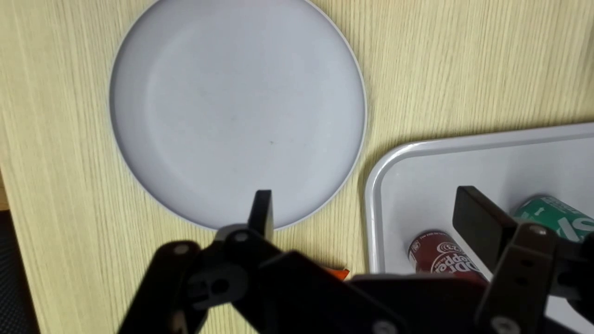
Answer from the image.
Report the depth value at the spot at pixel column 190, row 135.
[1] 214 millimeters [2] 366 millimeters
[2]

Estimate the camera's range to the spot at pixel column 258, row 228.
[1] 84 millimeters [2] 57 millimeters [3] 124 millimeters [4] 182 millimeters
[3]

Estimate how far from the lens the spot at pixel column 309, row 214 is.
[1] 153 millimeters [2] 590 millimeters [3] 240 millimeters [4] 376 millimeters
[4]

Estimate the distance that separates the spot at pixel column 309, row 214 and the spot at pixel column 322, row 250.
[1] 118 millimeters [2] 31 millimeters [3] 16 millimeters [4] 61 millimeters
[4]

